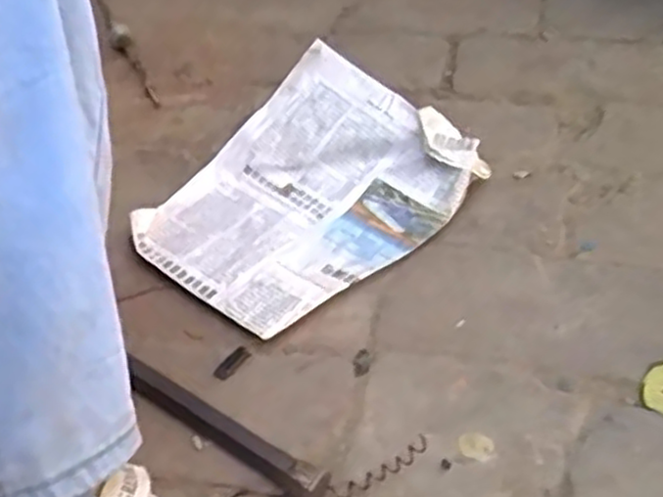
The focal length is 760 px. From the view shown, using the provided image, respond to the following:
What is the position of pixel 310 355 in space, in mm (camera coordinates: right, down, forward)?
(-15, 81, 572)

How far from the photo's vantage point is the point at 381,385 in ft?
1.787

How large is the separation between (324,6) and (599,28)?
339 mm

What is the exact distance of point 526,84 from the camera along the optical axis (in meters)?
0.813

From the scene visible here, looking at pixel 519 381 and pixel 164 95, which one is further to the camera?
pixel 164 95

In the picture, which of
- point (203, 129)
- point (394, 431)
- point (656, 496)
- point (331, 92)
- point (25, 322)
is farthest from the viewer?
point (203, 129)

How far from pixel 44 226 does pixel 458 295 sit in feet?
1.104

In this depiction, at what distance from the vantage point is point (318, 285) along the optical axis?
608 millimetres

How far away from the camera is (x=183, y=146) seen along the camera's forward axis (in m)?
0.788

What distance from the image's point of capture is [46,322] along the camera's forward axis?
352mm

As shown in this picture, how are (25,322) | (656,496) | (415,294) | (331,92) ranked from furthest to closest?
(331,92) > (415,294) > (656,496) > (25,322)

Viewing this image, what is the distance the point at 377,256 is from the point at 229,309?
0.127 m

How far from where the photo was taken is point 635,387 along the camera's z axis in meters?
0.517

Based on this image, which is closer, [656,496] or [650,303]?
[656,496]

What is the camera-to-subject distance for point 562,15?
89.7 centimetres

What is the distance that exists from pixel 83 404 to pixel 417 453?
0.719ft

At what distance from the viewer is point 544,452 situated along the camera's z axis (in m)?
0.492

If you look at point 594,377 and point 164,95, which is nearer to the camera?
point 594,377

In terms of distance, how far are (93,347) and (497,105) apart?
54.0cm

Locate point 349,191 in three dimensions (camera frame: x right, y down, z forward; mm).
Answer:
(16, -52, 693)

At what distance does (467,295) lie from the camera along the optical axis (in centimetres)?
59.3

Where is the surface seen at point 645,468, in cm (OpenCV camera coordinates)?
(20.0, 14.0, 47.4)

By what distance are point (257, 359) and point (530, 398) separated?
202 millimetres
